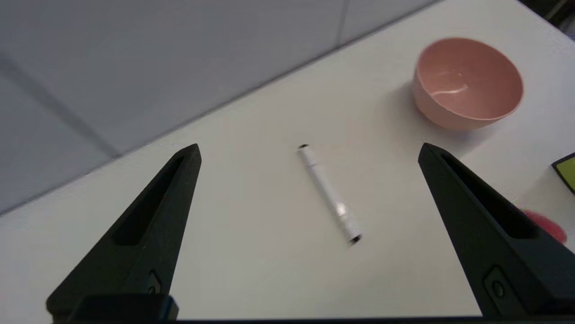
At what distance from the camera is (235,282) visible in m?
0.364

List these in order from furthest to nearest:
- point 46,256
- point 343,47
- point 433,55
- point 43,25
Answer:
point 343,47 > point 433,55 > point 46,256 > point 43,25

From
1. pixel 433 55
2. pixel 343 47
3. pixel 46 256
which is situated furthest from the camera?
pixel 343 47

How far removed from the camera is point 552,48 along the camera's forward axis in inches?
20.71

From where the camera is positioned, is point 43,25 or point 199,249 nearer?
point 43,25

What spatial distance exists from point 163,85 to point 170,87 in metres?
0.010

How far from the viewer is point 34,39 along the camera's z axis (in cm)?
26.8

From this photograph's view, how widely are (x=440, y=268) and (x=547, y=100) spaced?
35.2 centimetres

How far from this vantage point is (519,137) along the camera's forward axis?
17.58 inches

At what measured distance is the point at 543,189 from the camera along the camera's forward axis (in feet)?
1.348

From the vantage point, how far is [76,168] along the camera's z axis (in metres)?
0.412

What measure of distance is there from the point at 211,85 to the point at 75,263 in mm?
300

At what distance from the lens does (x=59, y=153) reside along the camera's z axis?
1.237ft

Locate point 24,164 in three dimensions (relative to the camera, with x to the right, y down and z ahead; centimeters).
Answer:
(-33.6, -0.2, 36.1)

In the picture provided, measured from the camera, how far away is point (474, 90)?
469mm

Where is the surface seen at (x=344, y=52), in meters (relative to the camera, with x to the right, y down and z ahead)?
(0.096, -0.206, 0.527)

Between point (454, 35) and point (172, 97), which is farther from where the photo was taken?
point (454, 35)

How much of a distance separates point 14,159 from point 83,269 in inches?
15.94

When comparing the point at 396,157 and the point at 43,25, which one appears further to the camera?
the point at 396,157

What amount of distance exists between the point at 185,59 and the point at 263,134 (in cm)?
15.2

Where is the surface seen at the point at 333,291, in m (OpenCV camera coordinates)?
(0.052, 0.156, 0.359)

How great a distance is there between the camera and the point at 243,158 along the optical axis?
43.7 centimetres

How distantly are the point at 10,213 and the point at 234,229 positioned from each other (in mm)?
317
